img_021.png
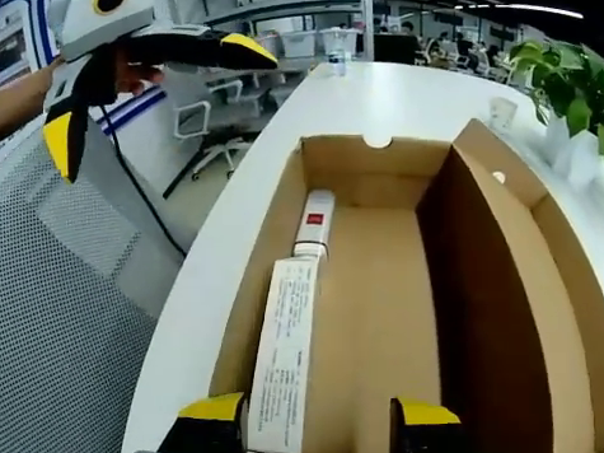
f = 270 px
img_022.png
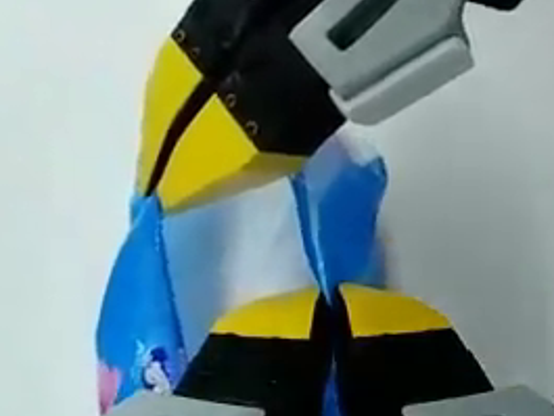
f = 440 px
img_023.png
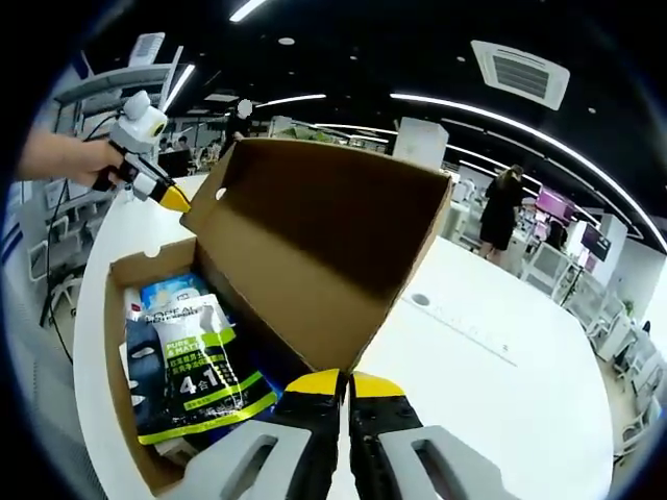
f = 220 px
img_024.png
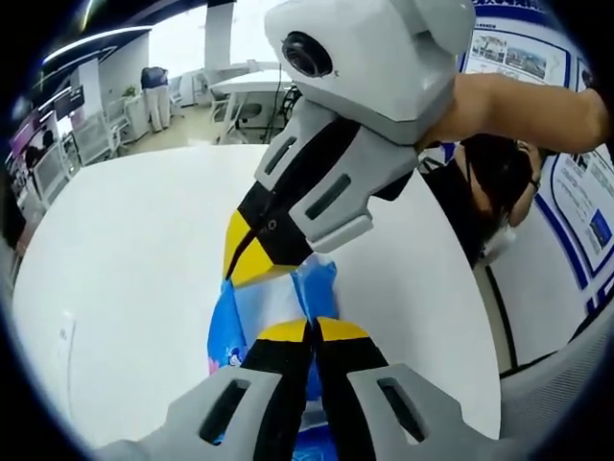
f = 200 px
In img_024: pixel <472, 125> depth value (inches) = 3.1
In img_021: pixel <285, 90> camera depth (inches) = 88.1
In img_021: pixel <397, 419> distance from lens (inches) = 3.1
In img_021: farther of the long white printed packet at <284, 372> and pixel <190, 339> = pixel <190, 339>
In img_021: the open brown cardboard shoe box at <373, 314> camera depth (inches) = 7.9
